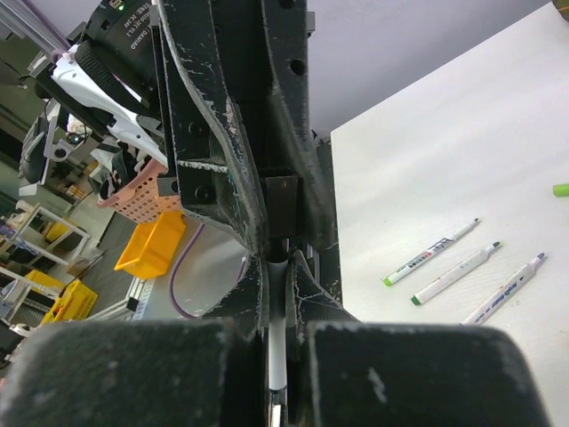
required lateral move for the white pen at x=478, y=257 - Right
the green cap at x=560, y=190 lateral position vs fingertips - 0.291m to the right
